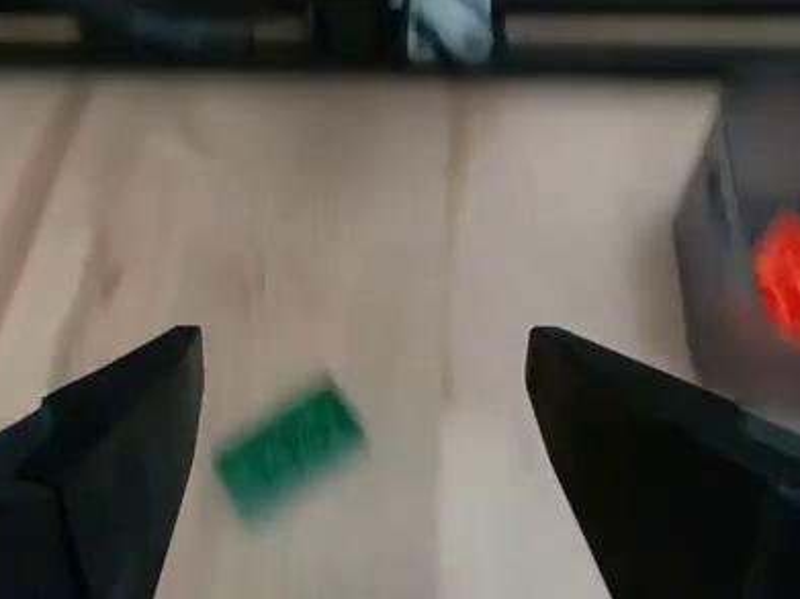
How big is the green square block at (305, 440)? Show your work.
True size ≈ 6.3 cm
Opposite edges: (228, 492), (351, 411)
Apparent size = √((351 - 228)² + (492 - 411)²) = 147 px
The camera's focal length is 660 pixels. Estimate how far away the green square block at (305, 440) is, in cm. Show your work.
Distance from the camera = focal length · true size / apparent size = 660 · 6.3 / 147 = 28.3 cm
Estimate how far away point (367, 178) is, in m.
0.38
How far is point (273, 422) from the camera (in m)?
0.29
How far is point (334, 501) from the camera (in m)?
0.29
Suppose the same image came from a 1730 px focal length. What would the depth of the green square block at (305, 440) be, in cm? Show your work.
Distance from the camera = focal length · true size / apparent size = 1730 · 6.3 / 147 = 74.1 cm
